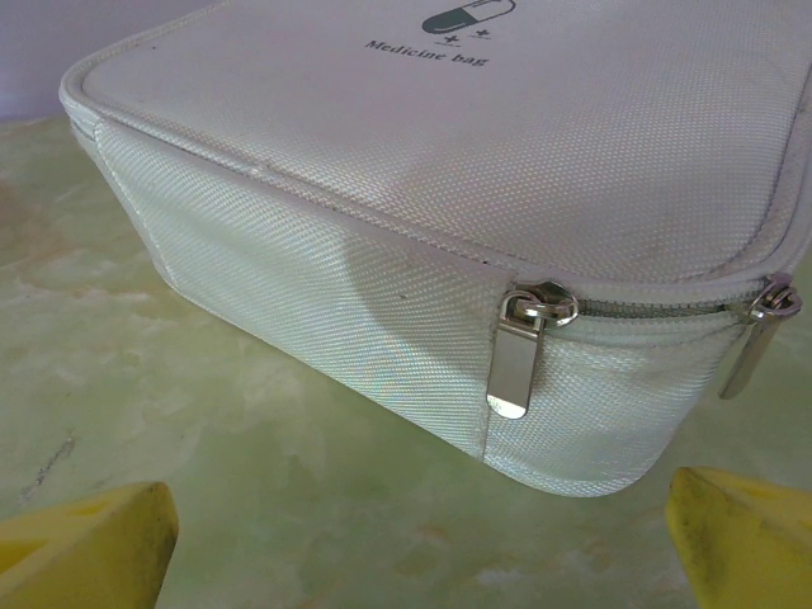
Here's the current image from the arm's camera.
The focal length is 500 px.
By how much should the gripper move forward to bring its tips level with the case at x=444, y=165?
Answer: Approximately 7 cm.
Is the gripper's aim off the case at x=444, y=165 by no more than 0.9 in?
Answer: No.
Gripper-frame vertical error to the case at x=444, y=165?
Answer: Up 5 cm.
